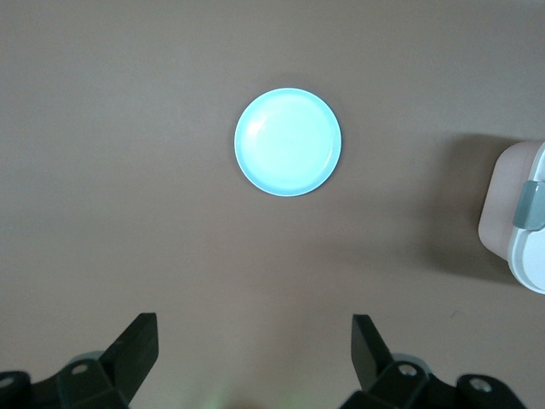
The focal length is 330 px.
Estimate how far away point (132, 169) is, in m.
0.616
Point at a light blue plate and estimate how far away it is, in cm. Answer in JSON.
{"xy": [288, 131], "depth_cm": 58.0}
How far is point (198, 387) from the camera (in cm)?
68.7
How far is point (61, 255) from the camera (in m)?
0.653
